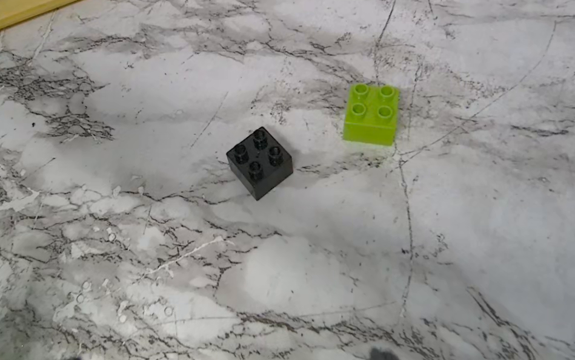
The image puts the point at <361, 213> at a depth of 0.27 meters.
Checking the point at <316, 221> against the point at <305, 81>, the farther from the camera turns out to be the point at <305, 81>.
Along the camera's viewing axis, the point at <125, 202> is 0.28 meters out.
The segment joining the point at <305, 81> and the point at <59, 293> has a length of 0.23 meters.
The z-distance from the camera to the point at <259, 314> is 0.24 meters.
In camera coordinates, the point at <335, 243> has a depth of 0.26 meters.
In this image, the depth of the point at <59, 293> is roughly 0.25 meters.
